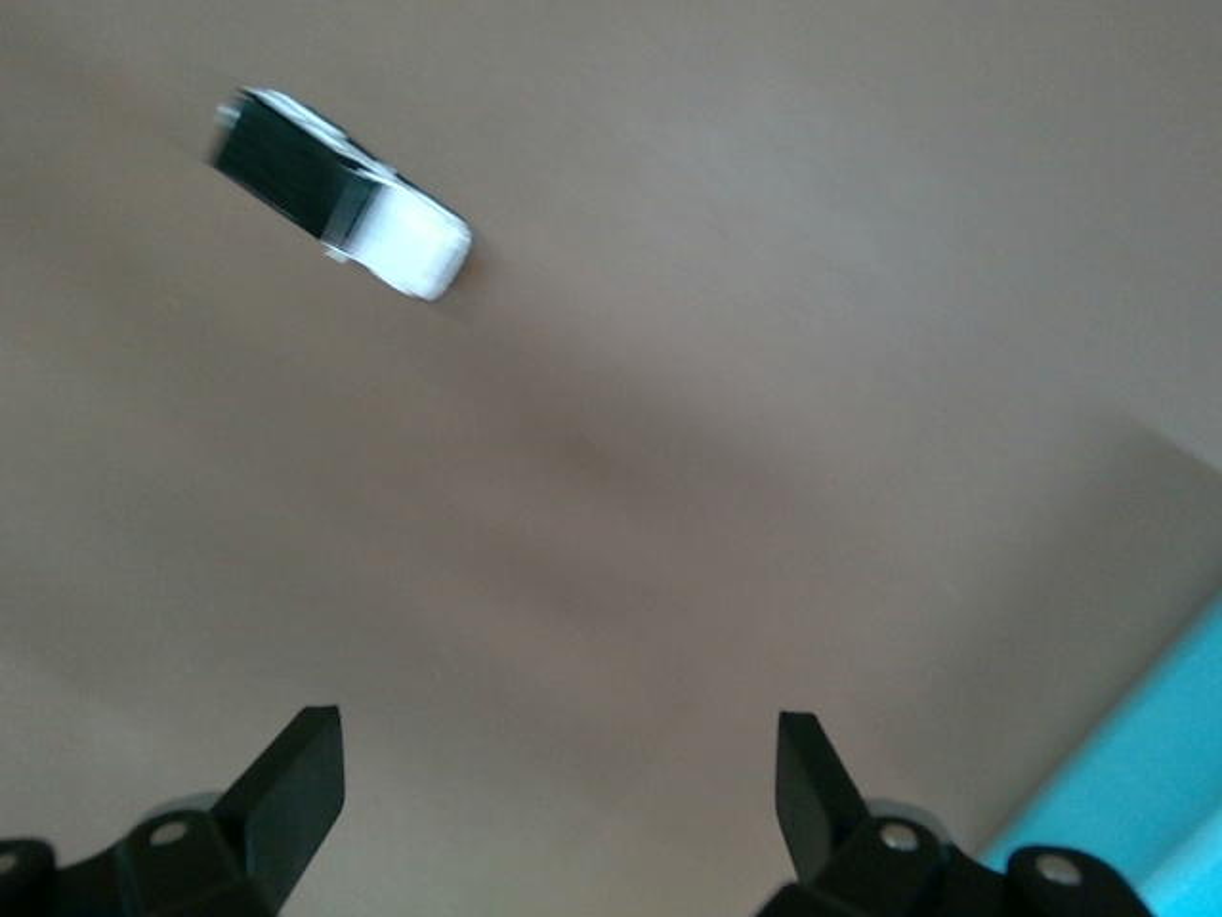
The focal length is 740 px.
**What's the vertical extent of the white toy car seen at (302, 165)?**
~4.7 centimetres

